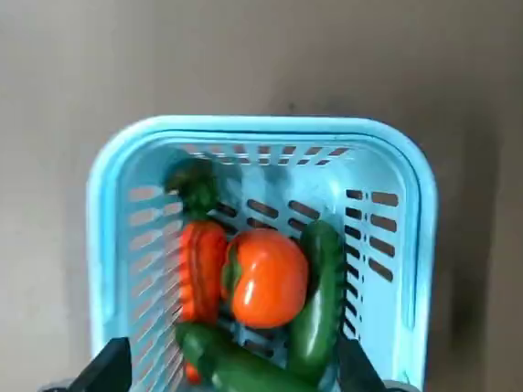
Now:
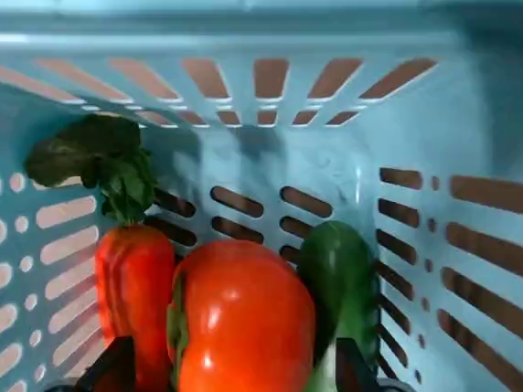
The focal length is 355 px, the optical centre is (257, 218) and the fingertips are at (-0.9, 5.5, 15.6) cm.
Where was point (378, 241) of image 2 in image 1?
[345, 232]
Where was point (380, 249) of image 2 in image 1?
[346, 236]
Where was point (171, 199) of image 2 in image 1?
[222, 206]
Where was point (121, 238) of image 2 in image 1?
[197, 227]
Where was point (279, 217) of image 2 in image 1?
[287, 218]
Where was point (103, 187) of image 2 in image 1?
[186, 198]
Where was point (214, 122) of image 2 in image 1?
[254, 162]
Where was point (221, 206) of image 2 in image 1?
[253, 211]
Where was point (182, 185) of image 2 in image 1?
[230, 198]
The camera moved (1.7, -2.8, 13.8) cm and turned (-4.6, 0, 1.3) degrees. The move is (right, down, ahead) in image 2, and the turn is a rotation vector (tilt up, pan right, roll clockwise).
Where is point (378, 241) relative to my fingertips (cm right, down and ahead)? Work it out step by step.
In image 1: (345, 232)
Lens distortion: small
With the camera's turn undone = (345, 232) rotated by (4.6, 0, -1.3) degrees = (345, 201)
Disparity in y = 201 - 241 = -40 px
Pixels from centre = 201 - 218 = -17 px
Depth = (focal length * move down - pixels from centre * move ahead) / disparity = (355 * (-2.8) - (-17) * 13.8) / (-40) = (-994 - (-234.6)) / (-40) = -759.4 / (-40) = 19.0 cm
Right of the camera = (x - centre x) * depth / focal length = (378 - 257) * 19.0 / 355 = 6.5 cm
Down from the camera = (y - centre y) * depth / focal length = (241 - 218) * 19.0 / 355 = 1.2 cm
Offset = (right, down, depth) - fingertips = (6.5, 1.2, 19.0) - (-0.9, 5.5, 15.6) = (7.4, -4.3, 3.4) cm
If I closed now, would that point be between the fingertips? no
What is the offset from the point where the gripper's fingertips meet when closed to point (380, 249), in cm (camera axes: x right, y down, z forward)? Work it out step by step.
In image 1: (346, 236)
Lens distortion: small
With the camera's turn undone = (346, 236) rotated by (4.6, 0, -1.3) degrees = (346, 205)
Disparity in y = 205 - 249 = -44 px
Pixels from centre = 205 - 218 = -13 px
Depth = (focal length * move down - pixels from centre * move ahead) / disparity = (355 * (-2.8) - (-13) * 13.8) / (-44) = (-994 - (-179.4)) / (-44) = -814.6 / (-44) = 18.5 cm
Right of the camera = (x - centre x) * depth / focal length = (380 - 257) * 18.5 / 355 = 6.4 cm
Down from the camera = (y - centre y) * depth / focal length = (249 - 218) * 18.5 / 355 = 1.6 cm
Offset = (right, down, depth) - fingertips = (6.4, 1.6, 18.5) - (-0.9, 5.5, 15.6) = (7.3, -3.9, 2.9) cm
If I closed now, would that point be between the fingertips? no
